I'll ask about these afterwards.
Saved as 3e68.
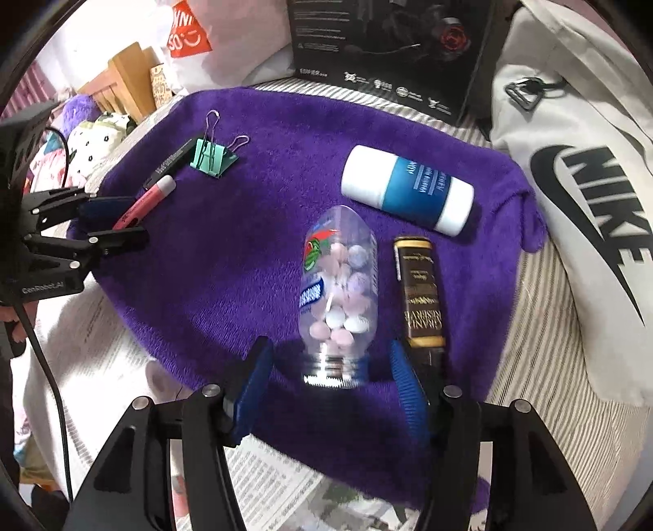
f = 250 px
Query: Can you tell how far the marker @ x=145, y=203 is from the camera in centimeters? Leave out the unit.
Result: 16
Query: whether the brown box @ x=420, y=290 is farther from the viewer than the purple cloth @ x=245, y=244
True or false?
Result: false
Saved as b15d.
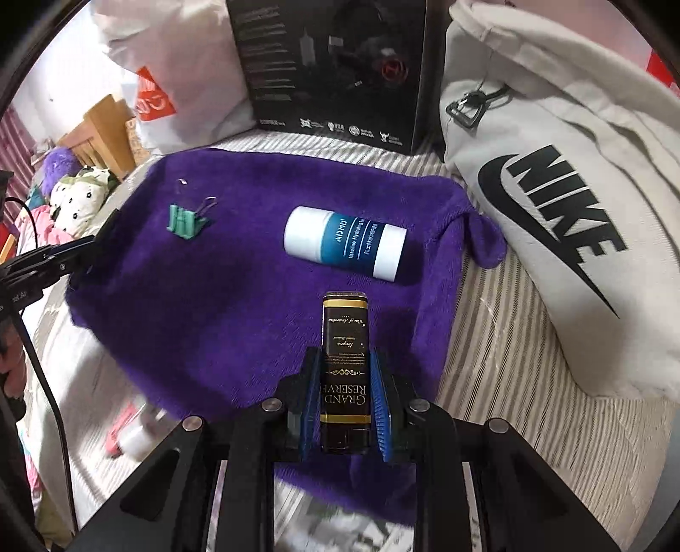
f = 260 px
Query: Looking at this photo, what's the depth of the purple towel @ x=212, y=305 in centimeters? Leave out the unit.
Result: 18
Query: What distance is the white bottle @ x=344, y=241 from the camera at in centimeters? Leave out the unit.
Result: 16
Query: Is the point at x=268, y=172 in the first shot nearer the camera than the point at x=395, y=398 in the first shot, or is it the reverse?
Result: point at x=395, y=398 in the first shot
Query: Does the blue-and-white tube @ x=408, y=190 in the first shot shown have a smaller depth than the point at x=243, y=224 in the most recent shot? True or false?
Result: true
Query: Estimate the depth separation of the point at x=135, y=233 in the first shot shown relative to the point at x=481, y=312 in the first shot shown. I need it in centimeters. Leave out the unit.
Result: 3
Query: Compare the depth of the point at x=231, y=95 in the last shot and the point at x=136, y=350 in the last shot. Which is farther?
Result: point at x=231, y=95 in the last shot
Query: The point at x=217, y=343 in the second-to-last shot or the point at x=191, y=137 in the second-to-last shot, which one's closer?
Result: point at x=217, y=343 in the second-to-last shot
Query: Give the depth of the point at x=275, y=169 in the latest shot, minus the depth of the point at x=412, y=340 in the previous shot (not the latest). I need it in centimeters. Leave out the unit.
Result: 9
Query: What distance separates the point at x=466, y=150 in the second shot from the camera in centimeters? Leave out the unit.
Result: 19
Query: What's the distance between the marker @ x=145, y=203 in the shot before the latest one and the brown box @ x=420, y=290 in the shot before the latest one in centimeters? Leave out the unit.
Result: 22
